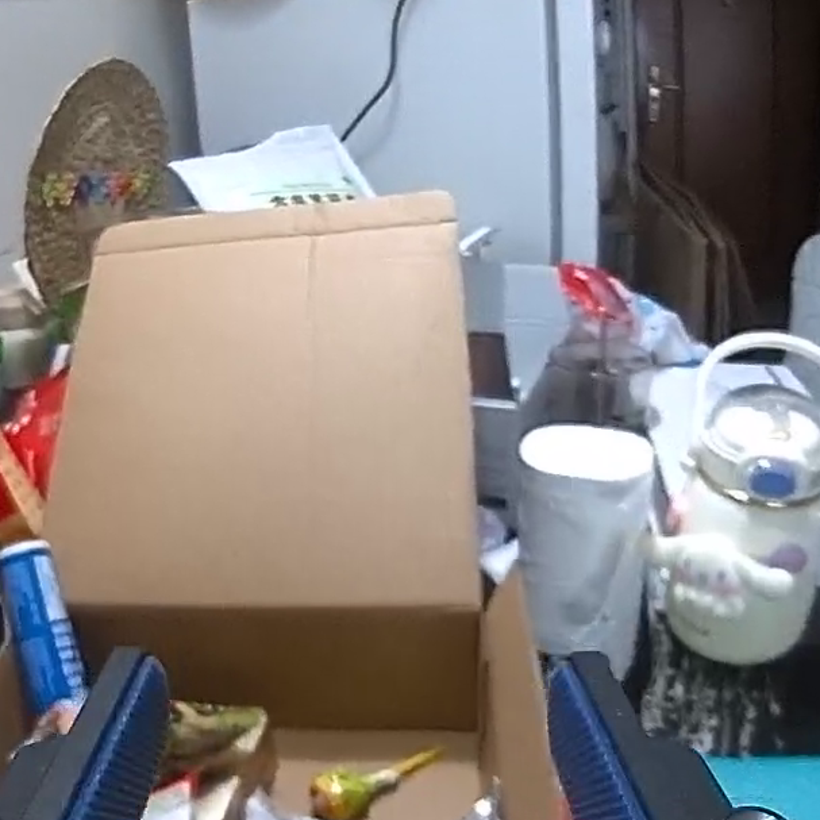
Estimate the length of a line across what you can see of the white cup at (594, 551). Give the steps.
Physical size: about 7.4 cm
Endpoints: (519, 554), (647, 550)
Size in pixels = sqrt((647 - 519)^2 + (554 - 550)^2) = 128 px
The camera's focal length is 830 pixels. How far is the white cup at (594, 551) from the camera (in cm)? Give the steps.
Distance from the camera = focal length * physical size / size in pixels = 830 * 7.4 / 128 = 48.0 cm
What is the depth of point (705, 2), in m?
3.015
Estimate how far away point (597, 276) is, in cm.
73.0
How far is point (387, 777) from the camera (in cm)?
38.4
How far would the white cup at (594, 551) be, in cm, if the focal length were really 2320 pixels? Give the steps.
Distance from the camera = focal length * physical size / size in pixels = 2320 * 7.4 / 128 = 134.1 cm
